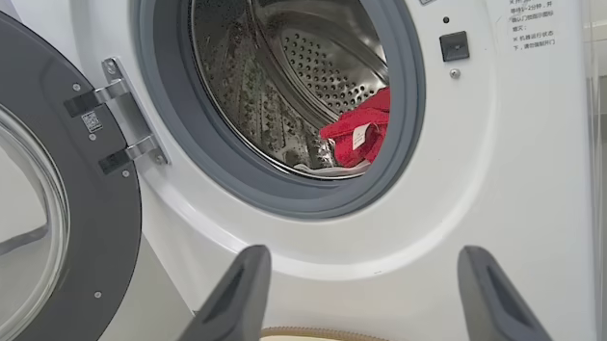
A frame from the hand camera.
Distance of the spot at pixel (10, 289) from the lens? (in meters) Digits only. 0.482
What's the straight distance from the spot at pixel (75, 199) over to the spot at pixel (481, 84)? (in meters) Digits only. 0.420
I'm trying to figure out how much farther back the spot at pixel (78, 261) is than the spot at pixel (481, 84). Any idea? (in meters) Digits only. 0.162
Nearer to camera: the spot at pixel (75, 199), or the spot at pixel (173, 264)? spot at pixel (75, 199)
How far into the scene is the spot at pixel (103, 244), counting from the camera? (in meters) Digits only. 0.540
